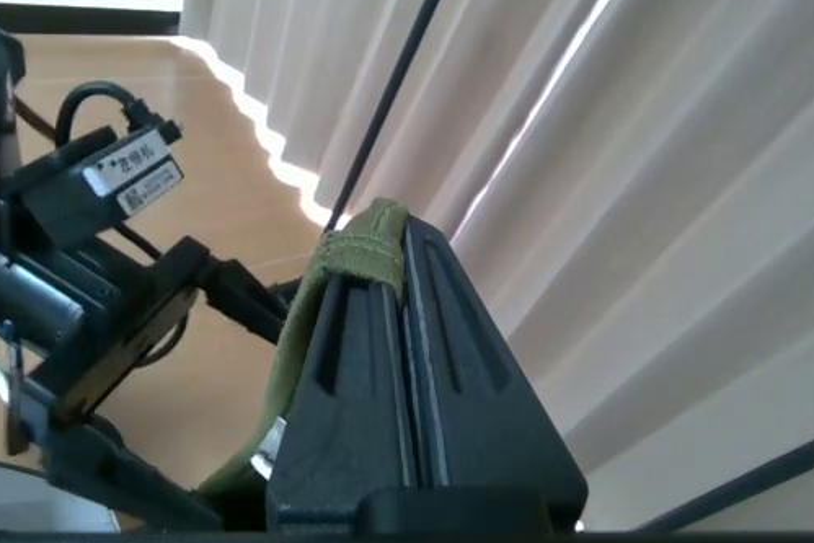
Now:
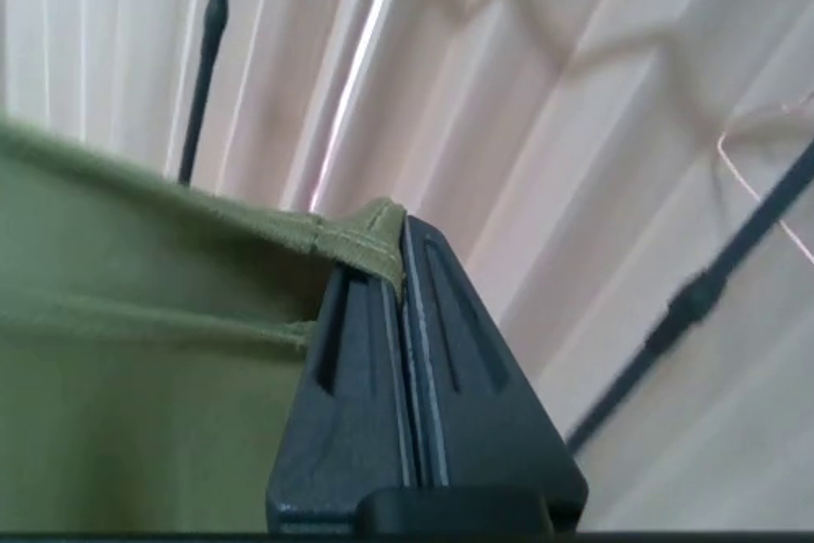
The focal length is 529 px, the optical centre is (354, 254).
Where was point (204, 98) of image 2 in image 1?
[419, 22]
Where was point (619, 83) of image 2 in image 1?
out of view
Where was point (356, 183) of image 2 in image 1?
[566, 132]
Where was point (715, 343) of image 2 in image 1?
out of view
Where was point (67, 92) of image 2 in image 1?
[274, 5]
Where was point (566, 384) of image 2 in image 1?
[775, 394]
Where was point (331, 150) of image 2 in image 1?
[549, 93]
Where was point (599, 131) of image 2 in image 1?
out of view
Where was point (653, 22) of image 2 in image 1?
out of view
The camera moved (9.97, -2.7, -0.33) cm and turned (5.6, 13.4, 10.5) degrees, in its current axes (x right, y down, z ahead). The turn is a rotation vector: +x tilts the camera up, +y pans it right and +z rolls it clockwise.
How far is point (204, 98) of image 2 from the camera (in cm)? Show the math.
Same point in image 1: (419, 22)
Lens distortion: small
Without the rotation = (419, 22) rotated by (-5.6, -13.4, -10.5) degrees = (258, 83)
Disparity in x = 258 − 204 = 54 px
Pixels from centre = 258 − 354 = -96 px
Depth = (focal length × move right − pixels from centre × move ahead) / disparity = (529 × 9.97 − (-96) × (-0.33)) / 54 = (5274.13 − 31.68) / 54 = 5242.45 / 54 = 97.1 cm
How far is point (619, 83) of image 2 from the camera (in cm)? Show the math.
Same point in image 1: out of view, so can't triangulate
Depth by eye ≈ 64.5 cm
